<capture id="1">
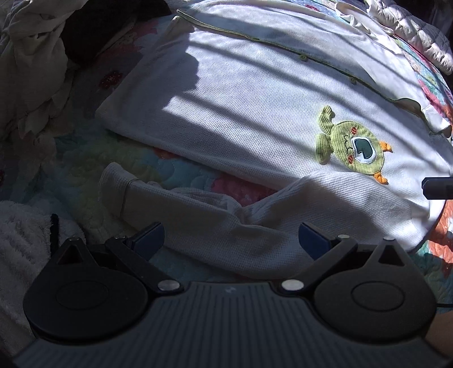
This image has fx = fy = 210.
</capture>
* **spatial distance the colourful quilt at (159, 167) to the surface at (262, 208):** 0.138 m.
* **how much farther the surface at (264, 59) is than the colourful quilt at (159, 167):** 0.077 m.
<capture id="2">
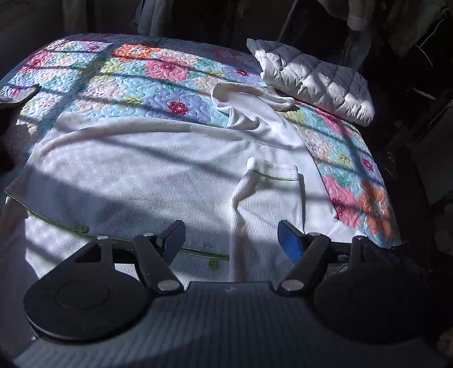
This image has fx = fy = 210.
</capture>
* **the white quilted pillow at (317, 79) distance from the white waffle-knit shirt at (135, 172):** 0.649 m.
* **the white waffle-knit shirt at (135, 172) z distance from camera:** 0.340 m.
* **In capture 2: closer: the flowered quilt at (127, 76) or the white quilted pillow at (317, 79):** The flowered quilt.
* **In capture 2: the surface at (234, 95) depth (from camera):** 0.525 m.
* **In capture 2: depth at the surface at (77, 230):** 0.257 m.
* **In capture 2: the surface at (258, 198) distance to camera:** 0.392 m.
